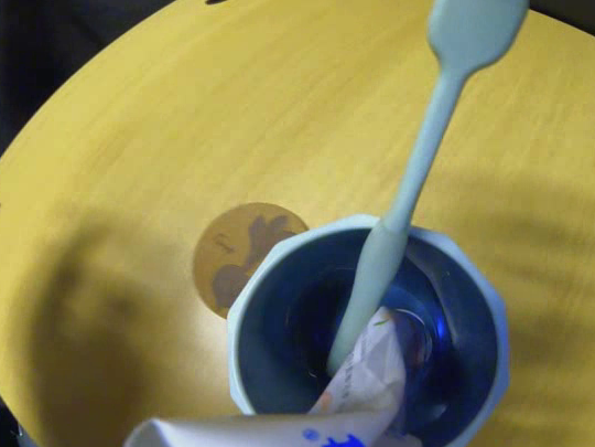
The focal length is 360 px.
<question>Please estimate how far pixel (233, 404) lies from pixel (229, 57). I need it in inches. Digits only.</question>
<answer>13.9</answer>
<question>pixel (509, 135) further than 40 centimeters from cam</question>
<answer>no</answer>
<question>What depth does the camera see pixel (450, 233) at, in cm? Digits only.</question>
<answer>20.7</answer>
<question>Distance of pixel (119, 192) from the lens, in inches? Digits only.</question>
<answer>11.5</answer>
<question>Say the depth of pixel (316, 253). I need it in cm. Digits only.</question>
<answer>10.1</answer>
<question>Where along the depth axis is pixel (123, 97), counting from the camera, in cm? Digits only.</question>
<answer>35.5</answer>
